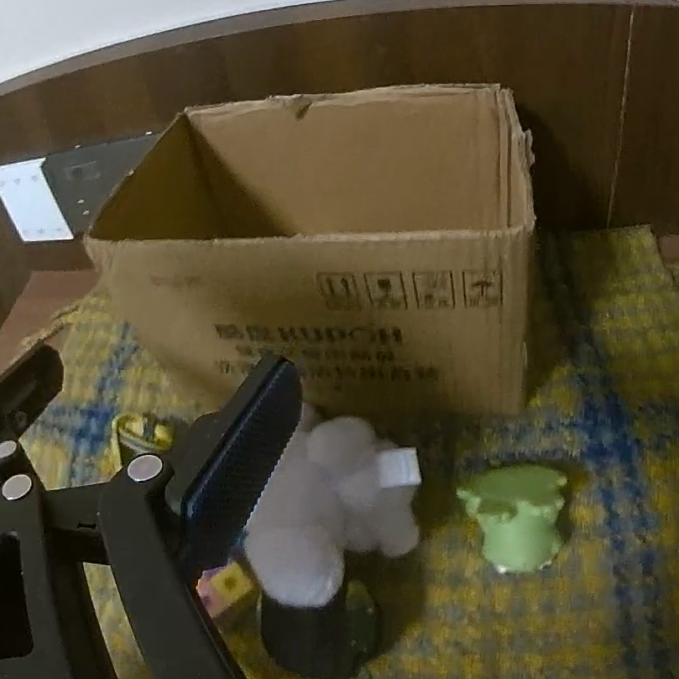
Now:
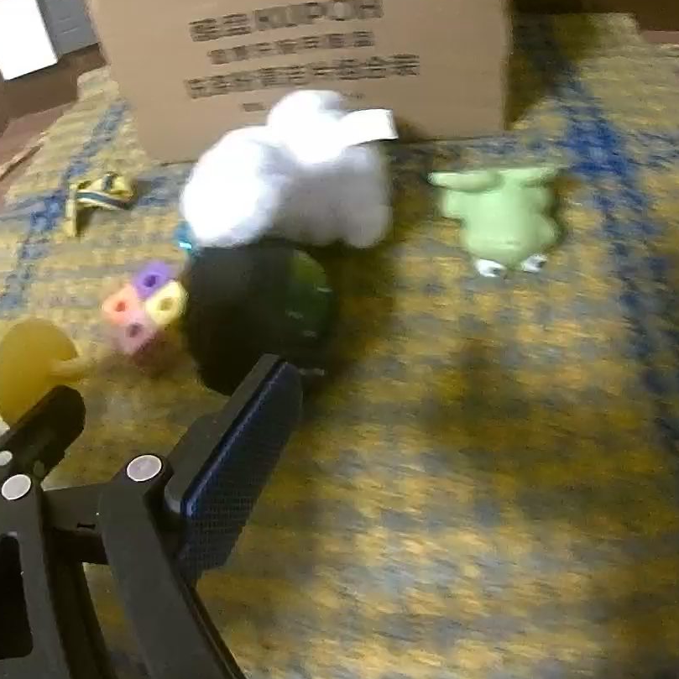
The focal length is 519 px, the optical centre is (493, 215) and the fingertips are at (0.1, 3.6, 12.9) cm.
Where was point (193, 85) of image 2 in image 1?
[222, 364]
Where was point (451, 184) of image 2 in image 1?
[474, 503]
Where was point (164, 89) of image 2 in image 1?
[193, 360]
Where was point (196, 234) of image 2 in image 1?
[263, 584]
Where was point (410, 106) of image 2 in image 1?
[431, 399]
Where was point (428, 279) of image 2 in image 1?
[454, 573]
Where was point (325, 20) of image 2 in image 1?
[347, 341]
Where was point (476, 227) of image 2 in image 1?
[494, 546]
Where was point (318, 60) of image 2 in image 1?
[342, 364]
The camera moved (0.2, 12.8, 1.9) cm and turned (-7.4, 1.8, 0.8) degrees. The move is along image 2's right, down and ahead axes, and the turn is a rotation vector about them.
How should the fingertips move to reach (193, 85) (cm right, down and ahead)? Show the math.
Match in image 1: (222, 364)
Lens distortion: too large to triangulate
Estimated depth ≈ 24.8 cm
Right of the camera ≈ -16.7 cm
Down from the camera ≈ -7.3 cm
From the fingertips = (right, down, depth) - fingertips = (-16.7, -7.3, 24.8) - (0.1, 3.6, 12.9) = (-16.8, -10.9, 11.9) cm
If I closed now, would that point be between the fingertips? no
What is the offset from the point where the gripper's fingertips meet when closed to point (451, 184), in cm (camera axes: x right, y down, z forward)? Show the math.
Match in image 1: (474, 503)
Lens distortion: too large to triangulate
Estimated depth ≈ 22.6 cm
Right of the camera = (x - centre x) * depth / focal length = (451 - 493) * 22.6 / 519 = -1.8 cm
Down from the camera = (y - centre y) * depth / focal length = (184 - 215) * 22.6 / 519 = -1.3 cm
From the fingertips = (right, down, depth) - fingertips = (-1.8, -1.3, 22.6) - (0.1, 3.6, 12.9) = (-1.9, -4.9, 9.7) cm
If I closed now, would that point be between the fingertips? no
